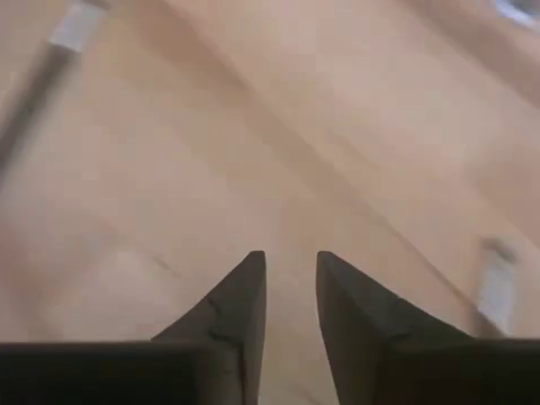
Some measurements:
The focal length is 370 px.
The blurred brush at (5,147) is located 0.141 meters from the end effector's fingertips.
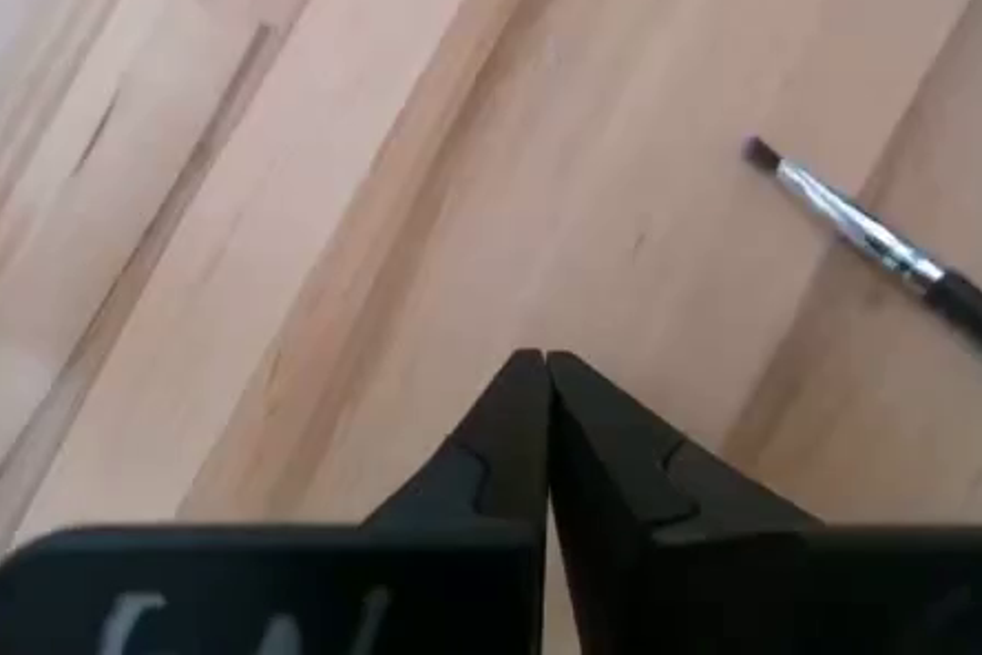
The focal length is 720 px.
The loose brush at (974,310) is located 0.067 meters from the end effector's fingertips.
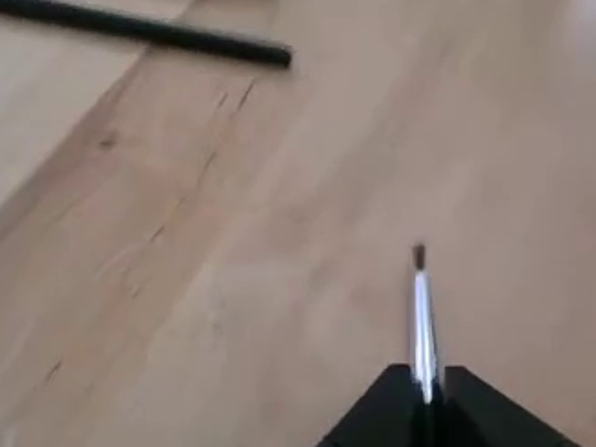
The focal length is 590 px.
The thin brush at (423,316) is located 0.017 meters from the end effector's fingertips.
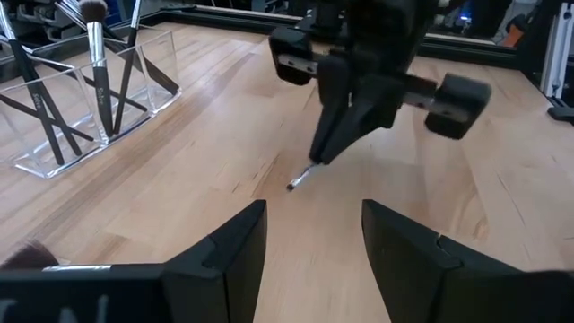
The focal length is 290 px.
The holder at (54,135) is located 0.253 meters from the end effector's fingertips.
